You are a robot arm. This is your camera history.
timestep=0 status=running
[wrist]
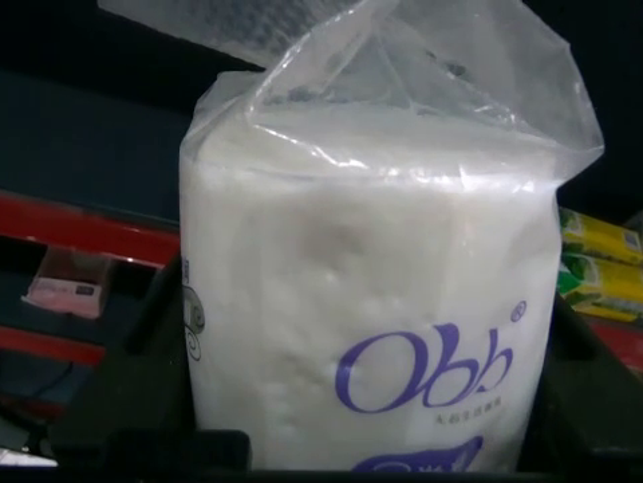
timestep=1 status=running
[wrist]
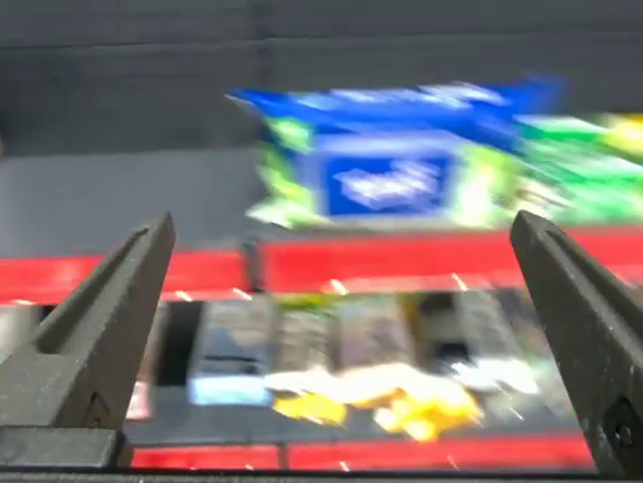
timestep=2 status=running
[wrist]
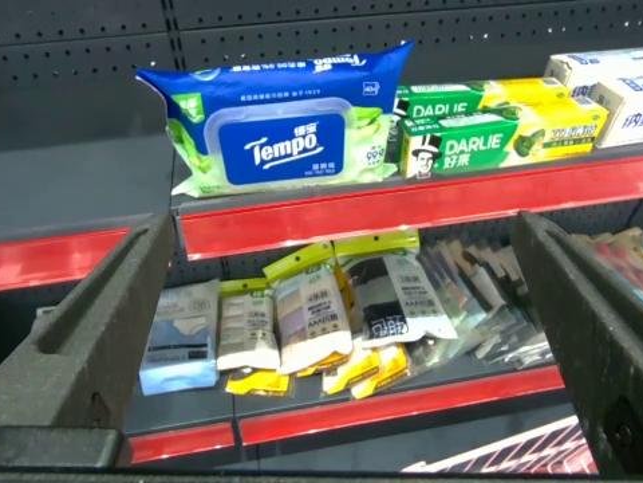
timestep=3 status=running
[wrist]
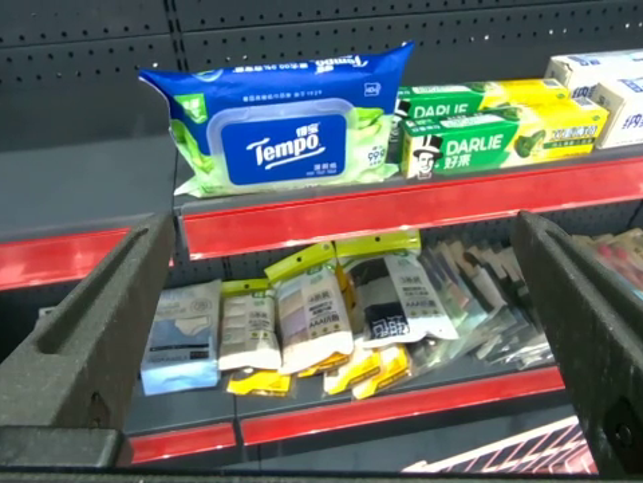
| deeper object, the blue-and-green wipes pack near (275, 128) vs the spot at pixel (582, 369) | the blue-and-green wipes pack near (275, 128) |
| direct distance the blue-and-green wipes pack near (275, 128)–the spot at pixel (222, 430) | 508 mm |
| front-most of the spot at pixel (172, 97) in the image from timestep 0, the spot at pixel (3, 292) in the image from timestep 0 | the spot at pixel (172, 97) in the image from timestep 0 |
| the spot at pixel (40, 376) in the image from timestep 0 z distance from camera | 934 mm |
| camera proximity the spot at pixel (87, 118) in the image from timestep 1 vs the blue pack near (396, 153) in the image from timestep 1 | the blue pack near (396, 153) in the image from timestep 1 |
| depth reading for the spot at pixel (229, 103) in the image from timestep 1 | 465 mm |
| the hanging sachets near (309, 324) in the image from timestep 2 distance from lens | 677 mm |
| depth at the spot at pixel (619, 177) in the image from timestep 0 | 490 mm |
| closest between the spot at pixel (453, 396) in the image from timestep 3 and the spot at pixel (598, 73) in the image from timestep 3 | the spot at pixel (598, 73) in the image from timestep 3 |
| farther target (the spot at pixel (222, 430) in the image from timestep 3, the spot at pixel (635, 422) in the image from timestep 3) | the spot at pixel (222, 430) in the image from timestep 3 |
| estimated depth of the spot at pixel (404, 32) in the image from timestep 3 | 527 mm |
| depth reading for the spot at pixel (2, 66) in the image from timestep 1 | 487 mm |
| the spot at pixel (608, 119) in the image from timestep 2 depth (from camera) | 331 mm |
